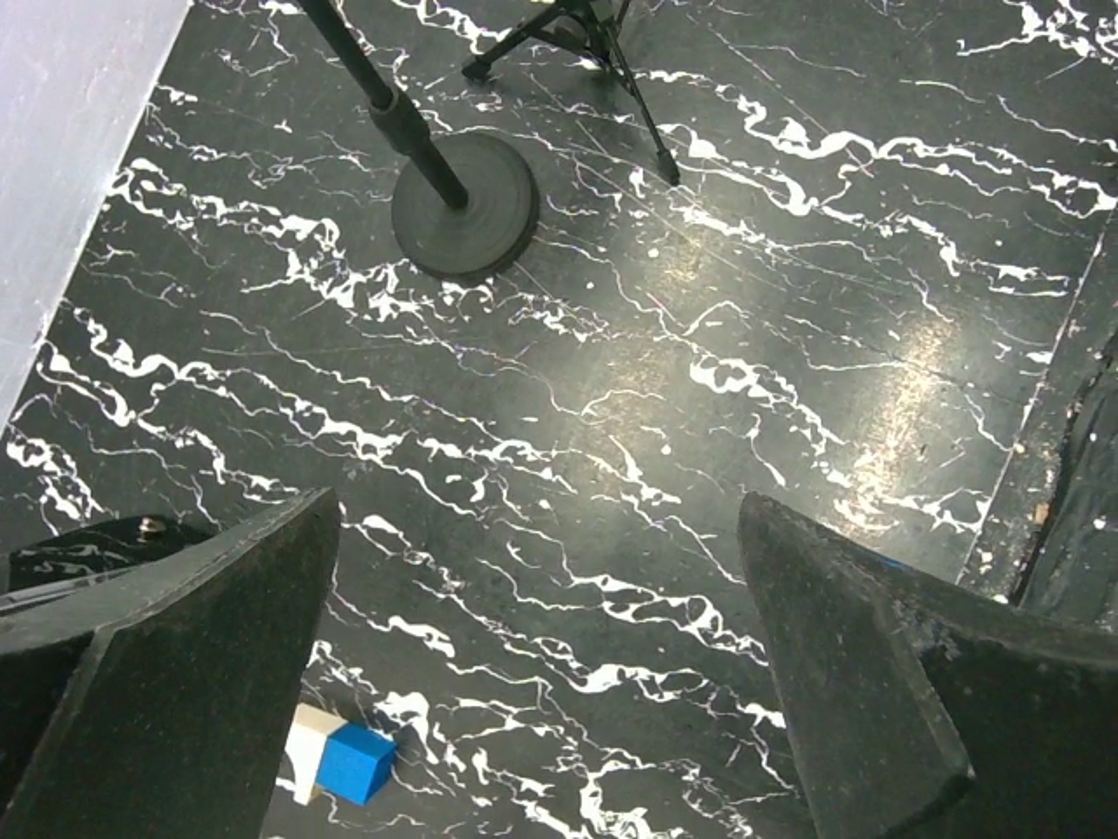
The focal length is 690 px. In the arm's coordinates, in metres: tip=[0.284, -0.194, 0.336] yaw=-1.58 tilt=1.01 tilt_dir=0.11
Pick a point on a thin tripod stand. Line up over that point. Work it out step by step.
Thin tripod stand: at (587, 34)
Spot straight below the gripper: (630, 512)
Error right in the picture ~ -0.022 m
Error up in the picture ~ 0.314 m
Picture right, in the arm's axes = (cos(yaw), sin(yaw)) = (cos(-1.58), sin(-1.58)) = (-0.009, -1.000)
Picture up, in the arm's axes = (-sin(yaw), cos(yaw)) = (1.000, -0.009)
Move = error right * picture right + error up * picture up = -0.022 * (-0.009, -1.000) + 0.314 * (1.000, -0.009) = (0.314, 0.019) m
Goal = tip + move = (0.284, -0.194) + (0.314, 0.019) = (0.598, -0.175) m
Distance to move = sqrt(0.314**2 + 0.019**2) = 0.315 m
Lined up to begin with (within 0.02 m)? 0.315 >= 0.02, so no
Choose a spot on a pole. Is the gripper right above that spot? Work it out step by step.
Pole: at (393, 112)
Spot straight below the gripper: (630, 512)
Error right in the picture ~ -0.113 m
Error up in the picture ~ 0.209 m
Picture right, in the arm's axes = (cos(yaw), sin(yaw)) = (cos(-1.58), sin(-1.58)) = (-0.009, -1.000)
Picture up, in the arm's axes = (-sin(yaw), cos(yaw)) = (1.000, -0.009)
Move = error right * picture right + error up * picture up = -0.113 * (-0.009, -1.000) + 0.209 * (1.000, -0.009) = (0.210, 0.111) m
Goal = tip + move = (0.284, -0.194) + (0.210, 0.111) = (0.494, -0.083) m
Distance to move = sqrt(0.210**2 + 0.111**2) = 0.238 m
Lined up (within 0.02 m)? 0.238 >= 0.02, so no
